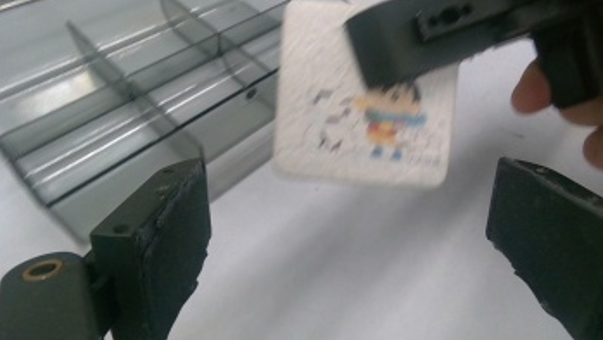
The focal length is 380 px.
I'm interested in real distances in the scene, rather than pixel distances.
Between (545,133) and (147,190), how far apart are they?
24.1 centimetres

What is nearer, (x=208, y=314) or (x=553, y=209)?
(x=553, y=209)

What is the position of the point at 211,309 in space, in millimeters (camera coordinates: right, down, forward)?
(-37, 57, 154)

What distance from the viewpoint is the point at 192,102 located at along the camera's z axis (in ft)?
0.712

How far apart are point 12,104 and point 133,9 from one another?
0.095 meters

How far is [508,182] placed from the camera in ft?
0.299

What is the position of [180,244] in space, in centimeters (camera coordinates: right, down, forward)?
(-2.6, 1.6, 8.1)

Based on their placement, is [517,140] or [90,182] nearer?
[90,182]

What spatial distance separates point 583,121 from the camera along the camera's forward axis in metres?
0.144

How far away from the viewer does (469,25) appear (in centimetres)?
10.6

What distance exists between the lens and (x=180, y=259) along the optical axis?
81mm

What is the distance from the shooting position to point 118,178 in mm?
143

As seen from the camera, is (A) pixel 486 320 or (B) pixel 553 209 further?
(A) pixel 486 320

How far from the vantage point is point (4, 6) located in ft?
0.632

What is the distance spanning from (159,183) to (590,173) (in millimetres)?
239

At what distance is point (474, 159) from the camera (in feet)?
0.700

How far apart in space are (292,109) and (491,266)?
12.8 cm

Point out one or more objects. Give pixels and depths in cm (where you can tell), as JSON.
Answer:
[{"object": "clear grey box", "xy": [120, 97]}, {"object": "small white square card", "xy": [363, 107], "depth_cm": 11.5}]
